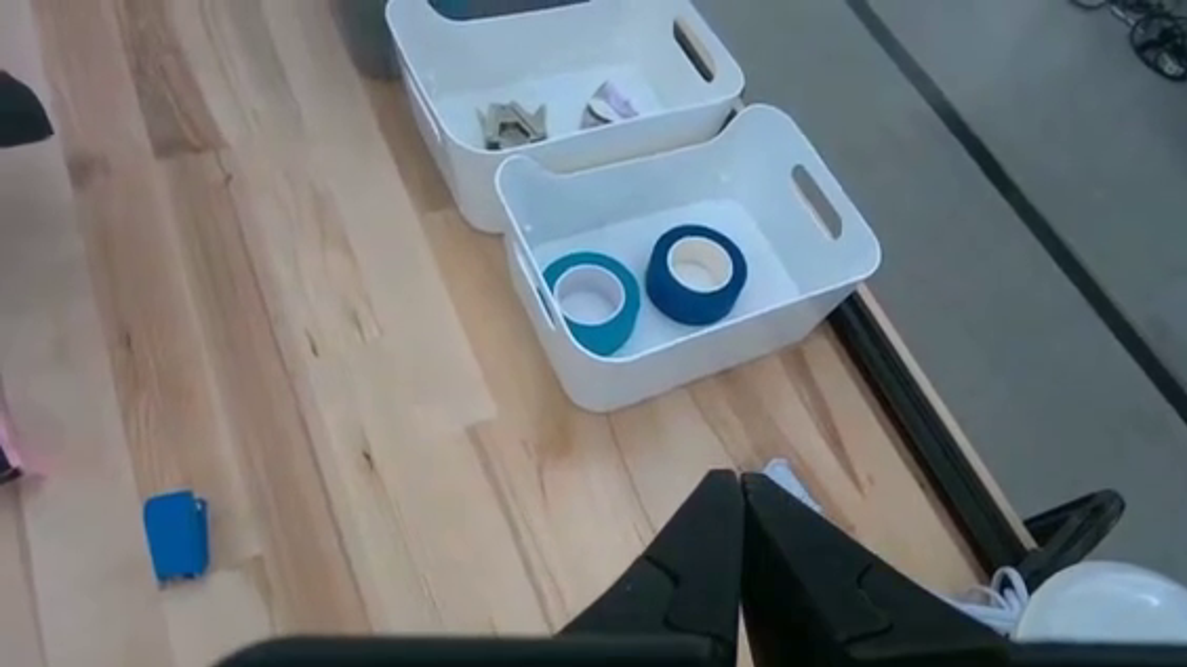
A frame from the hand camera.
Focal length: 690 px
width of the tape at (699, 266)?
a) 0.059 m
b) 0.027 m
a
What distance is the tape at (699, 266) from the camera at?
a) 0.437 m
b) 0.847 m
a
